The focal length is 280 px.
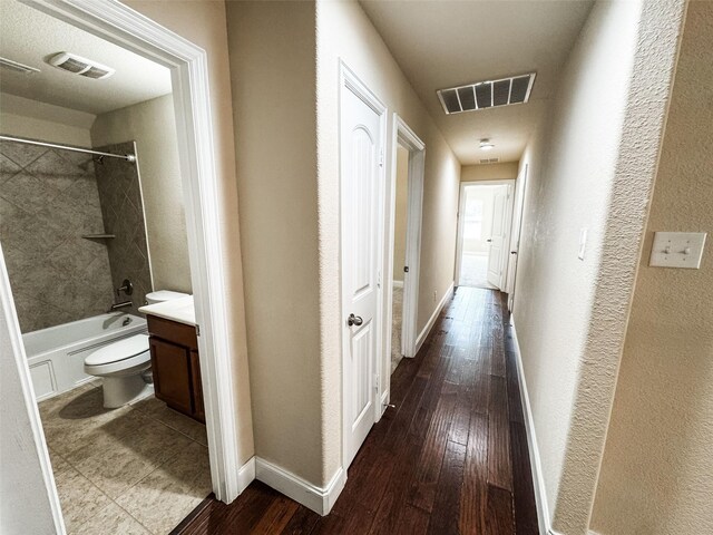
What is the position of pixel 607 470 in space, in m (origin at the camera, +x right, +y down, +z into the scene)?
(1.01, 0.82, 1.14)

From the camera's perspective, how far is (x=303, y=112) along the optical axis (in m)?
1.07

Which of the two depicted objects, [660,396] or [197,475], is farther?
[197,475]

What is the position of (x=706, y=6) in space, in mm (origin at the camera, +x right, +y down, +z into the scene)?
(1019, -760, 822)

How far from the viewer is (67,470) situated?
1.58 meters

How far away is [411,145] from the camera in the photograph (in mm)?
2299

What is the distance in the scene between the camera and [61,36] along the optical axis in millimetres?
1507

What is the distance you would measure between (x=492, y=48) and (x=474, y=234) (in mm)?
9320

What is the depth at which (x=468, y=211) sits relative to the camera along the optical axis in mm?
10281

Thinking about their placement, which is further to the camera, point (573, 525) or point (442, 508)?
point (442, 508)

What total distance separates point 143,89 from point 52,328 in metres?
2.30

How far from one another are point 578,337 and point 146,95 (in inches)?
129

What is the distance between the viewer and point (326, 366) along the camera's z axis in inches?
49.1

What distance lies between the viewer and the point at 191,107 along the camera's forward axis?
1072 mm

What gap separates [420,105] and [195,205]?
2.08m

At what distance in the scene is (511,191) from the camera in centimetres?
504

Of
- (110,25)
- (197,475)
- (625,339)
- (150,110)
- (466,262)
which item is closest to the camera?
(110,25)

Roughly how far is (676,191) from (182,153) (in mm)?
1785

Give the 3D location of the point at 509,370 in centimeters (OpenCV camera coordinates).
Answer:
(144, 97, 266)

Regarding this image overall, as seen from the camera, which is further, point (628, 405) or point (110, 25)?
point (628, 405)

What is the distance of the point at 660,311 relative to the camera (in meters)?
0.99

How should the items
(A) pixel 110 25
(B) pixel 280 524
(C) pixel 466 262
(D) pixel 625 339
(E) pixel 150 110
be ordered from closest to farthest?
1. (A) pixel 110 25
2. (D) pixel 625 339
3. (B) pixel 280 524
4. (E) pixel 150 110
5. (C) pixel 466 262

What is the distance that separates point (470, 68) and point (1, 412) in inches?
104
